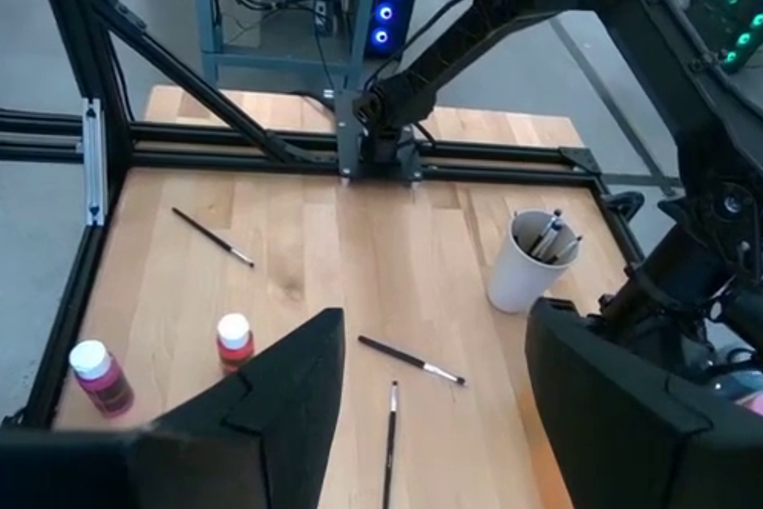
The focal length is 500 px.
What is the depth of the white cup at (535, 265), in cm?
56.2
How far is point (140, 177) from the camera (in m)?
0.67
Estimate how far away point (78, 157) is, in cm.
65.8
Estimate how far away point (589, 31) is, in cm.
321.4
